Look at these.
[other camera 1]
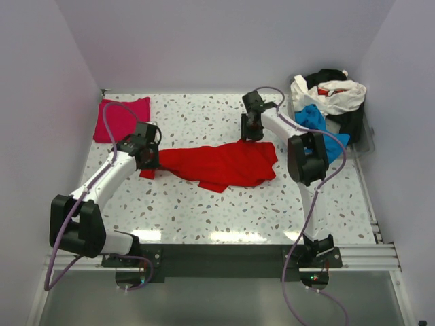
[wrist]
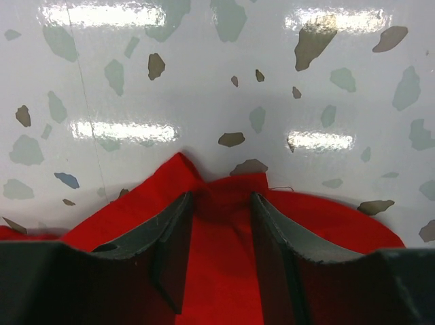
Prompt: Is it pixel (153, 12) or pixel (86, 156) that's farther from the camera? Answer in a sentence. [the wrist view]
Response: Pixel (86, 156) sits farther back.

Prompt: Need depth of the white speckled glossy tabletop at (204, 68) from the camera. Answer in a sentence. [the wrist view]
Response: The white speckled glossy tabletop at (204, 68) sits about 126 millimetres away.

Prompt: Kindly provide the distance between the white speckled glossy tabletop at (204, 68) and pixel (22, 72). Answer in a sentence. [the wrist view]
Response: They're about 94 millimetres apart.

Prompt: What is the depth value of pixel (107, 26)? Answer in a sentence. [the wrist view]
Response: The camera is 121 millimetres from pixel (107, 26).

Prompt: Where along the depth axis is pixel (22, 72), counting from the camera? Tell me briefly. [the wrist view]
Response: 134 millimetres, roughly.

